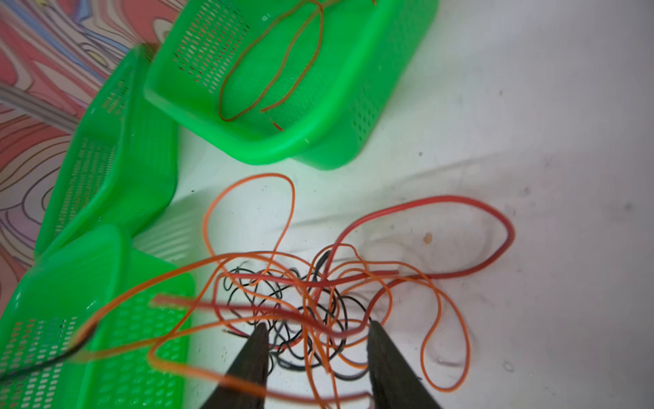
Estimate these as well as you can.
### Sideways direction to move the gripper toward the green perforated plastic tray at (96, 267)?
left

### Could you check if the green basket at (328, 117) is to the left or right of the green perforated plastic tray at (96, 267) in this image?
right

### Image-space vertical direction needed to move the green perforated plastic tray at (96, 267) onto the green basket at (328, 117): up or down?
up

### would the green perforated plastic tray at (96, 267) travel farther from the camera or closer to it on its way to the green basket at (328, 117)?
closer

